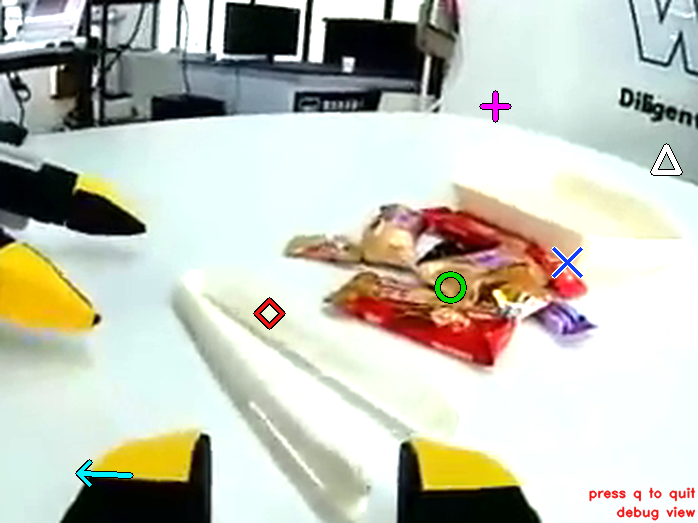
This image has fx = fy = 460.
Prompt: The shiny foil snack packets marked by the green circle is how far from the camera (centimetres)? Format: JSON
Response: {"estimate_cm": 24}

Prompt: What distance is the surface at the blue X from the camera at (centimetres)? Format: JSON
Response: {"estimate_cm": 28}

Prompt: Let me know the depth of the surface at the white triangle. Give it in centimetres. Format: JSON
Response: {"estimate_cm": 207}

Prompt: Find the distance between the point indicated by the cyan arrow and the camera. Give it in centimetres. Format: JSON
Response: {"estimate_cm": 11}

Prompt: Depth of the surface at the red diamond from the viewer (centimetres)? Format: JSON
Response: {"estimate_cm": 21}

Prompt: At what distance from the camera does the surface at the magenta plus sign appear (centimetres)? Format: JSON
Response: {"estimate_cm": 255}

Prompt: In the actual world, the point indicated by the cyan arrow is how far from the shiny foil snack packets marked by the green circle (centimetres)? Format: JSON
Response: {"estimate_cm": 19}

